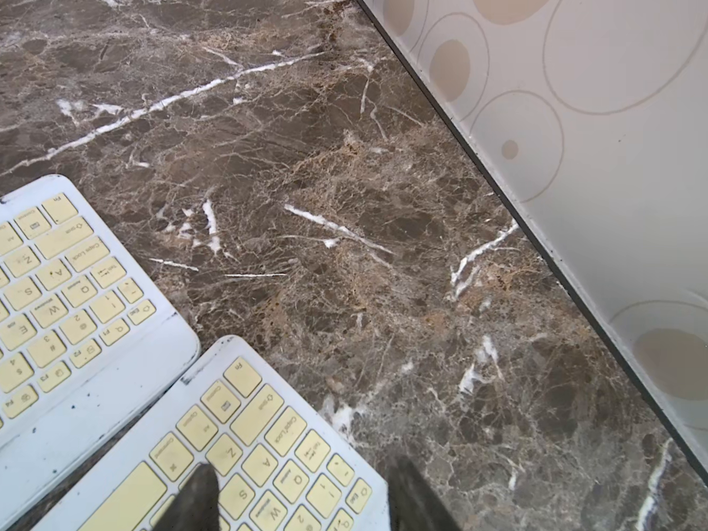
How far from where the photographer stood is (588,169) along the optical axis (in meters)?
0.341

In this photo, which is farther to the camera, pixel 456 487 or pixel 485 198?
pixel 485 198

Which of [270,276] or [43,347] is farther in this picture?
[270,276]

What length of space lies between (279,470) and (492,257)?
0.210 m

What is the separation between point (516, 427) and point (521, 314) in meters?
0.076

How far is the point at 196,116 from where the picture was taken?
26.4cm

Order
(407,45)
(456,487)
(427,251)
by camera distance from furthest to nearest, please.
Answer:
(407,45)
(427,251)
(456,487)

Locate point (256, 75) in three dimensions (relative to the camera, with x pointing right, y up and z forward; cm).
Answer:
(-8.6, 15.4, 30.3)

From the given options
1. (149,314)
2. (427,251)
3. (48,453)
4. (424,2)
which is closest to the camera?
(48,453)

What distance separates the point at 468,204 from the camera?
1.015ft

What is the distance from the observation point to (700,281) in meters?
0.302

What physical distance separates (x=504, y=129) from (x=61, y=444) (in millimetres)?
432

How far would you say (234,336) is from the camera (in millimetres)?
197

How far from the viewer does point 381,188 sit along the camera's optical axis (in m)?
0.288

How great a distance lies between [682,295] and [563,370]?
127 mm

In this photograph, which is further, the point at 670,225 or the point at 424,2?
the point at 424,2

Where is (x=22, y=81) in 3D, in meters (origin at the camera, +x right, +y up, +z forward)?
(-0.243, 0.127, 0.230)

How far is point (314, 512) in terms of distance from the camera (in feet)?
0.568

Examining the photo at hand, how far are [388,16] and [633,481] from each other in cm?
49.9

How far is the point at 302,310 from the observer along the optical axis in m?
0.223

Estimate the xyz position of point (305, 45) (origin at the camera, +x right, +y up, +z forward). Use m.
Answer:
(-0.048, 0.195, 0.340)

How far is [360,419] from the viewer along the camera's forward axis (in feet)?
0.671

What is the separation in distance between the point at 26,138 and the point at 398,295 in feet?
0.895
